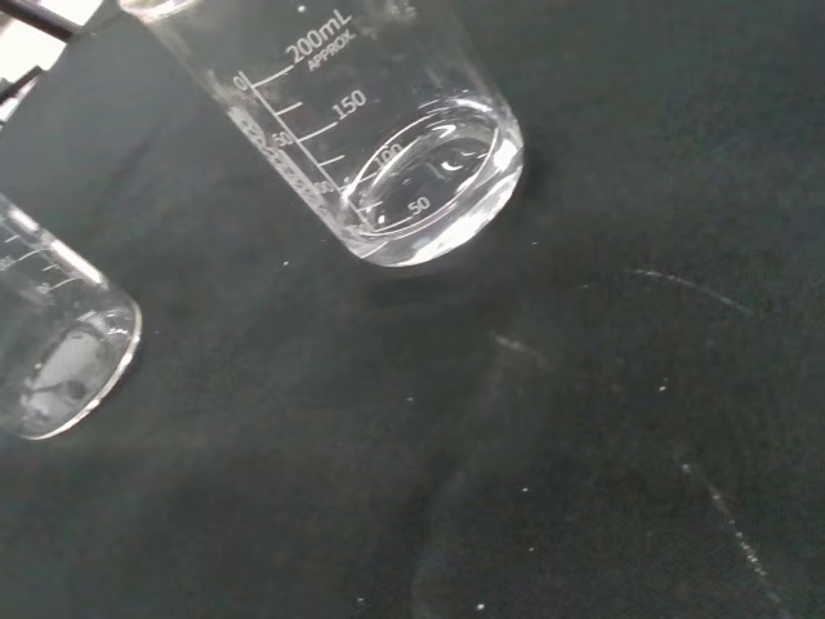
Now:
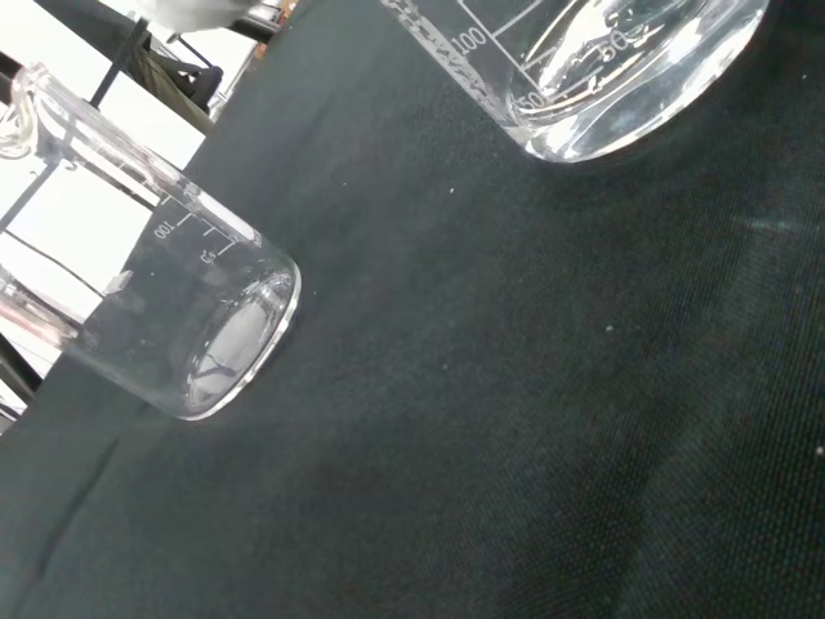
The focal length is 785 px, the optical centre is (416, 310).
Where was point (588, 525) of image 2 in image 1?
[395, 532]
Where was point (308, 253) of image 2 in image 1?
[142, 292]
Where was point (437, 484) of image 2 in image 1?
[286, 503]
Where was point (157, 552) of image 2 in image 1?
[14, 557]
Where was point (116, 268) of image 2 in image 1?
out of view
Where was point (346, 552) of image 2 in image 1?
[212, 553]
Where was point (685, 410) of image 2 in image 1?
[456, 460]
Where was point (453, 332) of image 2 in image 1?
[293, 386]
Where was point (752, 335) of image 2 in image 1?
[495, 415]
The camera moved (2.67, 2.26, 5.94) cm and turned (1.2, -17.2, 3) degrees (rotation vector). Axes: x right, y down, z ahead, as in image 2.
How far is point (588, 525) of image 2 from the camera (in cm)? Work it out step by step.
Match in image 1: (395, 532)
Lens distortion: small
With the camera's turn undone = (395, 532) rotated by (-1.2, 17.2, -3) degrees = (650, 554)
Parallax in x = 650 - 588 = 62 px
Pixels from centre = 650 - 416 = 234 px
Depth = (focal length * move right - pixels from centre * move ahead) / parallax = (785 * 2.67 - 234 * 5.94) / 62 = (2095.95 - 1389.96) / 62 = 705.99 / 62 = 11.4 cm
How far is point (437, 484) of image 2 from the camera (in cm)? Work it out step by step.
Match in image 1: (286, 503)
Lens distortion: small
With the camera's turn undone = (286, 503) rotated by (-1.2, 17.2, -3) degrees = (534, 521)
Parallax in x = 534 - 437 = 97 px
Pixels from centre = 534 - 416 = 118 px
Depth = (focal length * move right - pixels from centre * move ahead) / parallax = (785 * 2.67 - 118 * 5.94) / 97 = (2095.95 - 700.92) / 97 = 1395.03 / 97 = 14.4 cm
